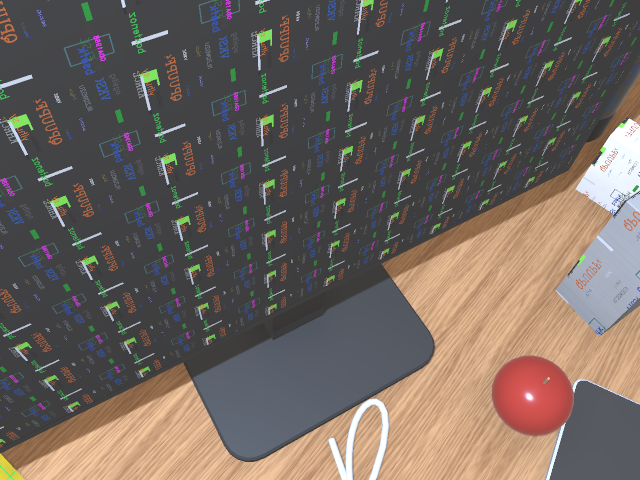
Tell me the distance from the viewpoint to the monitor located at x=263, y=187. Use inches.

15.2

Checking: how far is pixel x=394, y=207 from my camera right now, in inches?

19.7

Distance to pixel x=542, y=322 exceeds distance to pixel x=73, y=118 by how much, in inches?

14.8

Quick one: depth of pixel x=127, y=350, in inches?

17.9

Depth reading at pixel x=537, y=421, in inches?

21.3

Looking at this photo, is pixel x=210, y=335 or pixel x=89, y=15 farther from where the picture was taken?

pixel x=210, y=335

What's the as-the-crow-flies distance from pixel x=394, y=207 to the monitor located at x=263, y=187, in inches?

5.8

